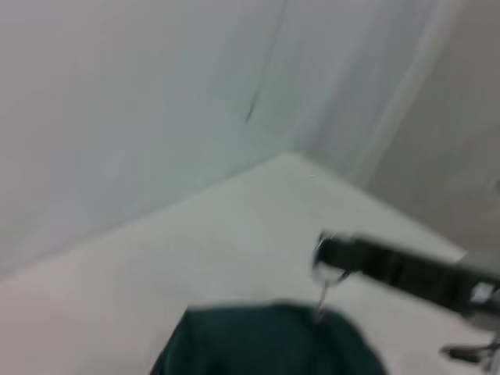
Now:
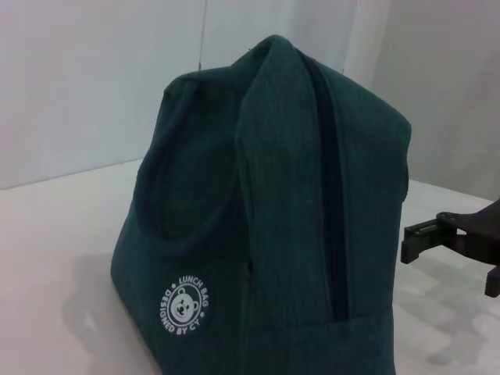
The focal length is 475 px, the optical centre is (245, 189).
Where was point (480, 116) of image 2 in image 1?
out of view
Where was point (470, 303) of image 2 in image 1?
out of view
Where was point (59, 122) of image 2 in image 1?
[60, 207]
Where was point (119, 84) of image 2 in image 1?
[141, 148]
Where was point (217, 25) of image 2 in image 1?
[276, 55]
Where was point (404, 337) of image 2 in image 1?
out of view
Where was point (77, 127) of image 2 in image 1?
[82, 205]
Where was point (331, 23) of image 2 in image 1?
[409, 19]
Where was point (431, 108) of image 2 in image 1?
[488, 117]
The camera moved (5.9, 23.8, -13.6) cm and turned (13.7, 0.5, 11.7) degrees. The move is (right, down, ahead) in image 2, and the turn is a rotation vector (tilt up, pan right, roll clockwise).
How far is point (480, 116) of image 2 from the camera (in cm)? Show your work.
Same point in image 1: out of view, so can't triangulate
Estimated depth ≈ 141.6 cm
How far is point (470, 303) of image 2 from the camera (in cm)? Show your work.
Same point in image 1: out of view, so can't triangulate
Estimated depth ≈ 46.2 cm
